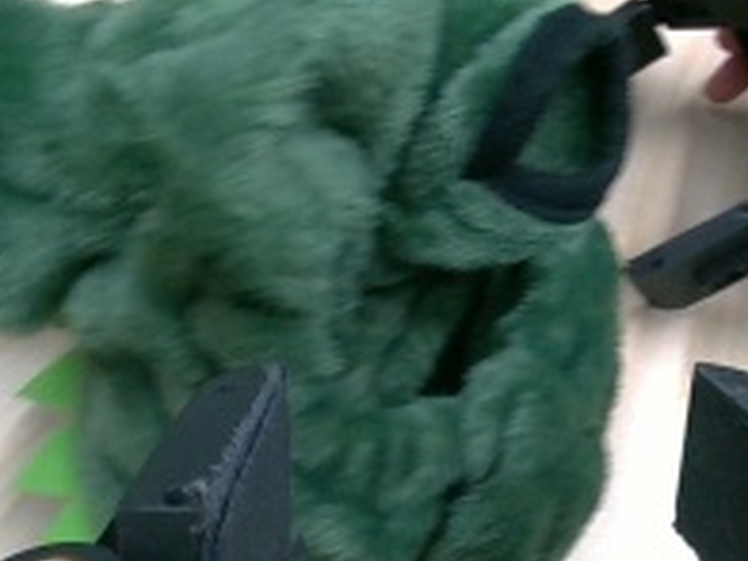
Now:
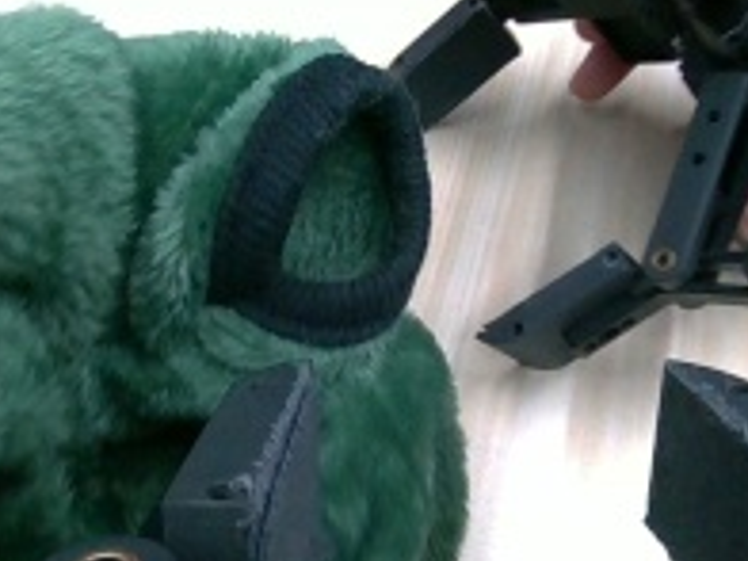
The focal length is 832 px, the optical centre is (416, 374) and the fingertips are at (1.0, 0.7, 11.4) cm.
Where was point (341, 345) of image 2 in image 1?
[556, 221]
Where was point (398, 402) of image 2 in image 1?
[583, 281]
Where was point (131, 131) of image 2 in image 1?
[439, 35]
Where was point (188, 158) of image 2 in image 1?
[468, 63]
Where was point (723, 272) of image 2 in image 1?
out of view
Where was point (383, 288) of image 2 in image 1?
[589, 185]
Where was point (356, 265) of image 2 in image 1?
[568, 167]
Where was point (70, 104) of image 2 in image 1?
[409, 6]
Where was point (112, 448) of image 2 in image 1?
[367, 288]
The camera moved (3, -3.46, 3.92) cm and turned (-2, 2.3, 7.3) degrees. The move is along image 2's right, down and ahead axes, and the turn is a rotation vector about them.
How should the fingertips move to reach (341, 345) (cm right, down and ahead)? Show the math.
Match in image 1: (556, 221)
Lens distortion: small
Without the rotation = (556, 221) rotated by (2, -2.3, -7.3) degrees = (500, 177)
Shift in y = 177 - 345 = -168 px
Pixels from centre = 177 - 374 = -197 px
Depth = (focal length * move down - pixels from centre * move ahead) / shift = (832 * (-3.46) - (-197) * 3.92) / (-168) = (-2878.72 - (-772.24)) / (-168) = -2106.48 / (-168) = 12.5 cm
Right of the camera = (x - centre x) * depth / focal length = (341 - 416) * 12.5 / 832 = -1.1 cm
Down from the camera = (y - centre y) * depth / focal length = (345 - 374) * 12.5 / 832 = -0.4 cm
Offset = (right, down, depth) - fingertips = (-1.1, -0.4, 12.5) - (1.0, 0.7, 11.4) = (-2.1, -1.1, 1.1) cm
Between the fingers? no
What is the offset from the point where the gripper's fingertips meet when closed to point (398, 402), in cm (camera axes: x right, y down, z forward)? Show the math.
Match in image 1: (583, 281)
Lens distortion: small
Without the rotation = (583, 281) rotated by (2, -2.3, -7.3) degrees = (534, 234)
Shift in y = 234 - 402 = -168 px
Pixels from centre = 234 - 374 = -140 px
Depth = (focal length * move down - pixels from centre * move ahead) / shift = (832 * (-3.46) - (-140) * 3.92) / (-168) = (-2878.72 - (-548.8)) / (-168) = -2329.92 / (-168) = 13.9 cm
Right of the camera = (x - centre x) * depth / focal length = (398 - 416) * 13.9 / 832 = -0.3 cm
Down from the camera = (y - centre y) * depth / focal length = (402 - 374) * 13.9 / 832 = 0.5 cm
Offset = (right, down, depth) - fingertips = (-0.3, 0.5, 13.9) - (1.0, 0.7, 11.4) = (-1.3, -0.2, 2.5) cm
Between the fingers? no
